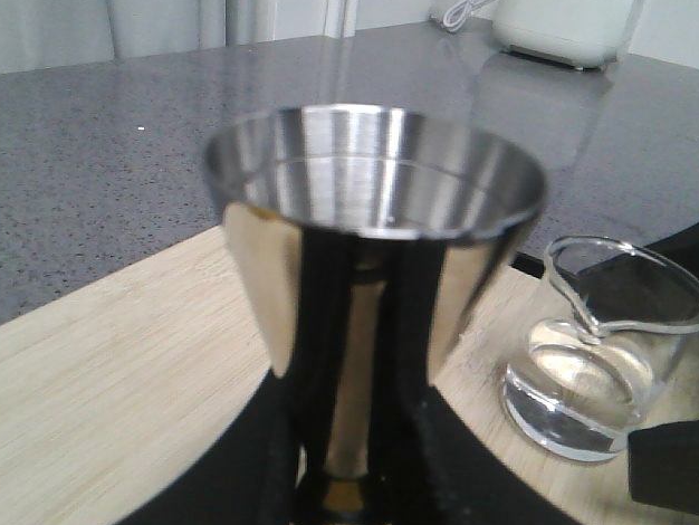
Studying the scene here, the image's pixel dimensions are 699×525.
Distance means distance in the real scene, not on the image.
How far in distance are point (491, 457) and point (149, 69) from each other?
562mm

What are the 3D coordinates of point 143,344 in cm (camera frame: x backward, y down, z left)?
(-20.3, 3.0, 7.5)

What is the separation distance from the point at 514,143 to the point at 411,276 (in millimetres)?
499

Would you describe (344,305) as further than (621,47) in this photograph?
No

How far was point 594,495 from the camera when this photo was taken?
179 millimetres

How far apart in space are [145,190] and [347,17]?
606 millimetres

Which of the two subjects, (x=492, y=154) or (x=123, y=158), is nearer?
(x=492, y=154)

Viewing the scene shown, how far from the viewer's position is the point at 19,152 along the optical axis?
0.355 metres

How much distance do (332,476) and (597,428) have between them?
14.0 cm

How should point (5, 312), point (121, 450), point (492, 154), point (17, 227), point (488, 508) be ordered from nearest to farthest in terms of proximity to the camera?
point (488, 508), point (492, 154), point (121, 450), point (5, 312), point (17, 227)

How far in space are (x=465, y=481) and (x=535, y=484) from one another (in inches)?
4.97

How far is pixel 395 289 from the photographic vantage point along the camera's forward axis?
0.063 metres

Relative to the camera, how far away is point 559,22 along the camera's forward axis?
824 millimetres

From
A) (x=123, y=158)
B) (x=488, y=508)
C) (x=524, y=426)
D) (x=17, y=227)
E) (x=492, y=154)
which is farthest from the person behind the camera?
(x=123, y=158)

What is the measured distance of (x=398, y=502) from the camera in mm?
69

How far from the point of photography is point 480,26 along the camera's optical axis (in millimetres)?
1056

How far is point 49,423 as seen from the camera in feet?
0.561

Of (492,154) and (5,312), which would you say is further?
(5,312)

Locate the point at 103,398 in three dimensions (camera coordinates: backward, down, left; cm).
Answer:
(-18.2, 4.4, 8.0)

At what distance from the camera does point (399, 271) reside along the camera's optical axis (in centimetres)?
6.1

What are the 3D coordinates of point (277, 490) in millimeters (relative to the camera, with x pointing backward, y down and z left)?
(-68, 27, 9)

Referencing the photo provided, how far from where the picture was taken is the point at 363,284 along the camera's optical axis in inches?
2.42

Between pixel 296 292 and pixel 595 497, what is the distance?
15.7 cm
